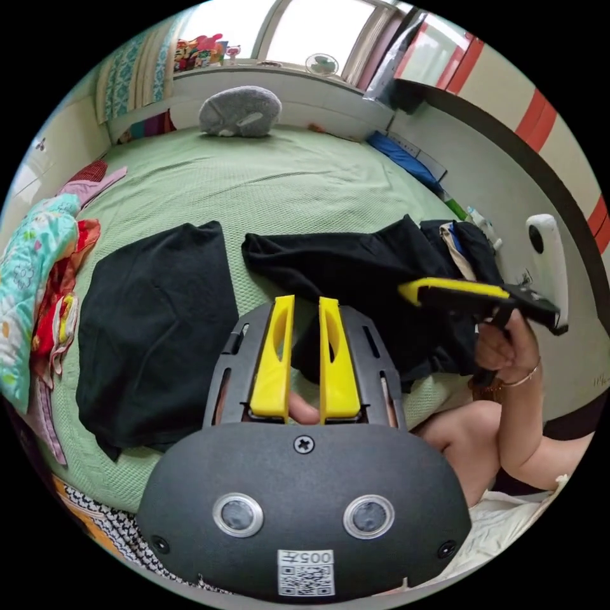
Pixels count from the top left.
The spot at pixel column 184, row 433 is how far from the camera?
I'd say 16.4 centimetres.

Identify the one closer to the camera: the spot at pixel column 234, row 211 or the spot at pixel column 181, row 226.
Looks like the spot at pixel column 181, row 226.

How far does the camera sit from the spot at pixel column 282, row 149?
It's 61.9 centimetres away.

